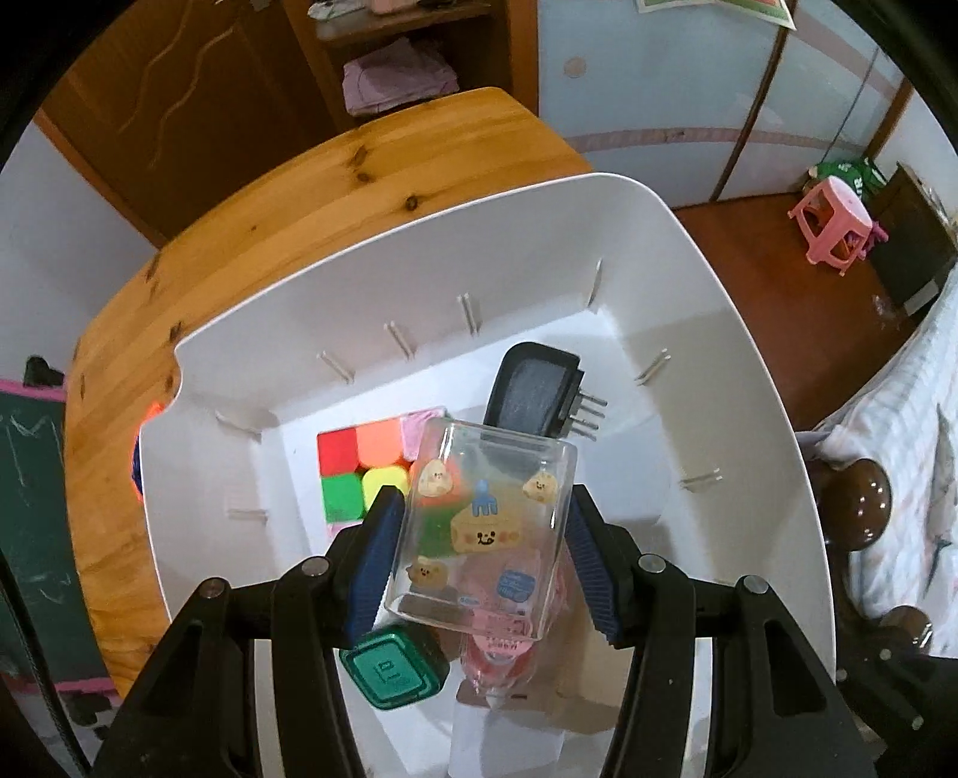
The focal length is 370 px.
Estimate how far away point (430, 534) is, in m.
0.102
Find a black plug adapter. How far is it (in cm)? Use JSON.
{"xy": [532, 394], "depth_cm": 16.0}
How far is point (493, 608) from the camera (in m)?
0.093
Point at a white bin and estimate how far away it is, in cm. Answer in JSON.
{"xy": [707, 312], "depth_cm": 11.2}
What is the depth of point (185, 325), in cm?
23.3
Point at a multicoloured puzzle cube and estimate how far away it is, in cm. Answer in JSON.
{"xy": [358, 472], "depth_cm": 12.9}
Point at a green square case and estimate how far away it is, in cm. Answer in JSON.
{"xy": [393, 673], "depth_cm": 11.6}
